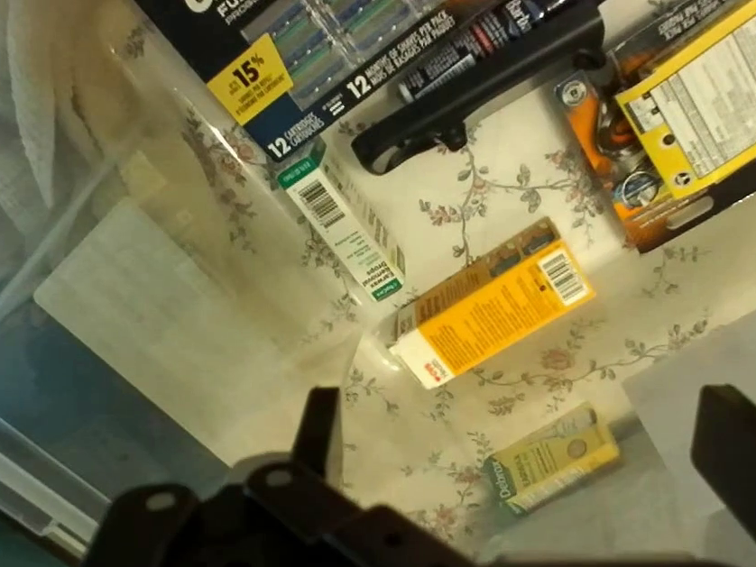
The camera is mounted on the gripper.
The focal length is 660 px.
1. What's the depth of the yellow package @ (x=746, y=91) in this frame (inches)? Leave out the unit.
15.3
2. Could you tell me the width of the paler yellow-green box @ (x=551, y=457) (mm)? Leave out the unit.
52
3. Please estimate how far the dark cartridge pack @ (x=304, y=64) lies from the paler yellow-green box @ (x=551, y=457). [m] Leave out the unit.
0.349
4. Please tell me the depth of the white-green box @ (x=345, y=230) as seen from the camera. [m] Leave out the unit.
0.413
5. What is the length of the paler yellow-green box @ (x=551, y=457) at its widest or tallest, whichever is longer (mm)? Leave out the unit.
109
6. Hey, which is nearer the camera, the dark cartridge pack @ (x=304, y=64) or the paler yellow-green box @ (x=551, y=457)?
dark cartridge pack
